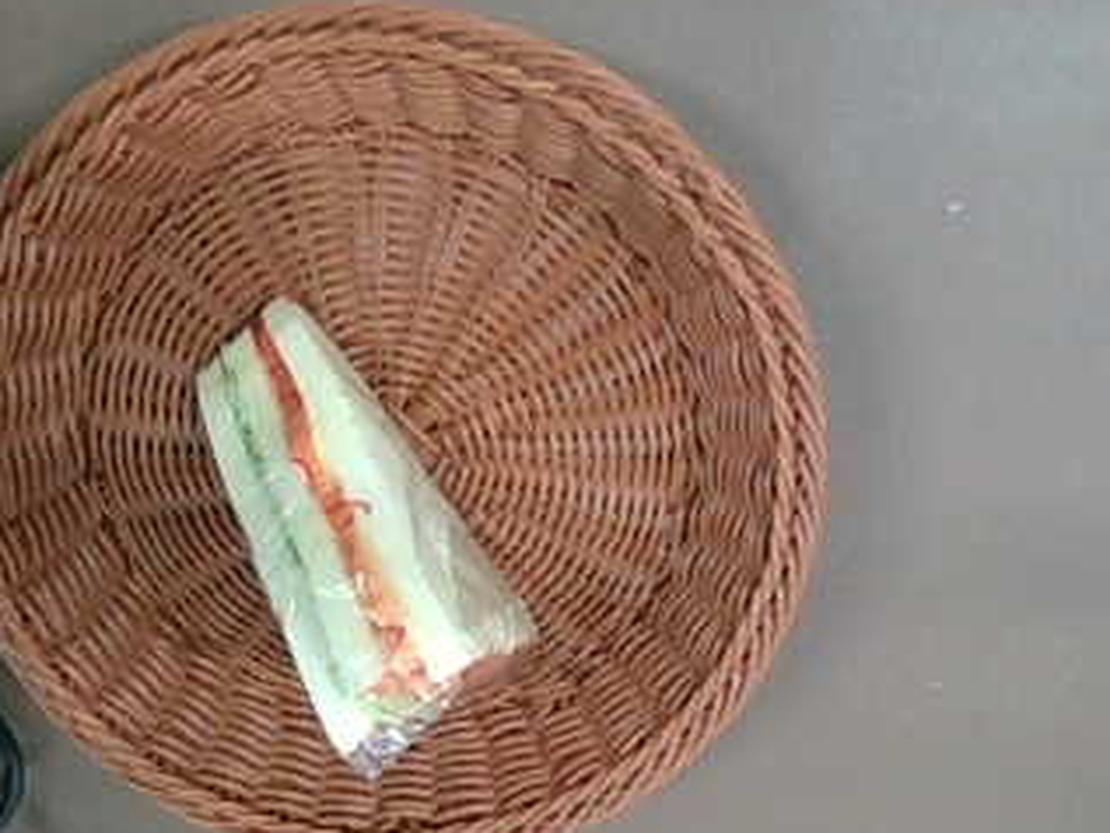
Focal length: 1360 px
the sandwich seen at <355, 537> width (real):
6.6cm
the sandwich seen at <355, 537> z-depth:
41.3cm
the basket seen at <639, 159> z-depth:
41.7cm
